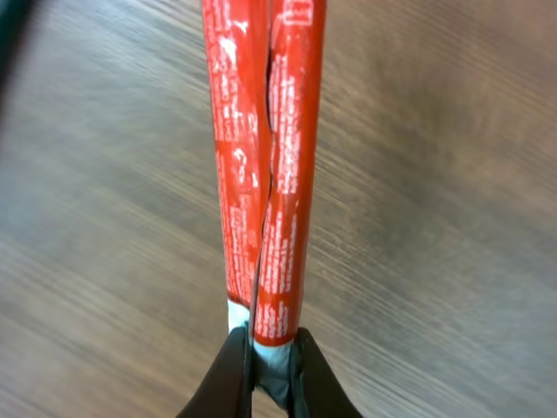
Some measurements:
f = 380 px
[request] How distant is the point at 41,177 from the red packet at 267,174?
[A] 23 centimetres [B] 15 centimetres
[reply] B
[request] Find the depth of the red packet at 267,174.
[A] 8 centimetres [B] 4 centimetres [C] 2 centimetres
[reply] A
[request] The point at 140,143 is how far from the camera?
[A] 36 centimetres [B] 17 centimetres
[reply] B
